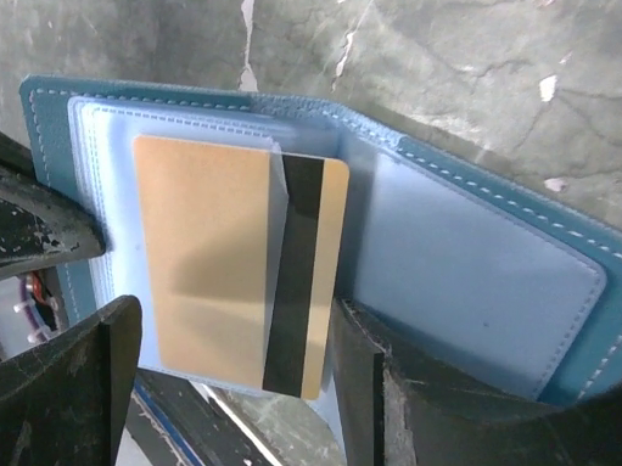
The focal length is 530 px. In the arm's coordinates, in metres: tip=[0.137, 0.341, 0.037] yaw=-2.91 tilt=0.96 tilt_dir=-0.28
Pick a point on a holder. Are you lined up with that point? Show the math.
Holder: at (472, 259)
Going straight down, the gripper lands at: (235, 310)
Error right in the image ~ 0.054 m
Error up in the image ~ 0.032 m
Image right, in the arm's axes = (cos(yaw), sin(yaw)) = (cos(-2.91), sin(-2.91)) = (-0.973, -0.230)
Image up, in the arm's axes = (-sin(yaw), cos(yaw)) = (0.230, -0.973)
Move = error right * image right + error up * image up = 0.054 * (-0.973, -0.230) + 0.032 * (0.230, -0.973) = (-0.045, -0.044) m
New position = tip + move = (0.137, 0.341) + (-0.045, -0.044) = (0.092, 0.297) m
Distance to move = sqrt((-0.045)**2 + (-0.044)**2) = 0.063 m
Lined up (within 0.02 m)? 0.063 >= 0.02, so no
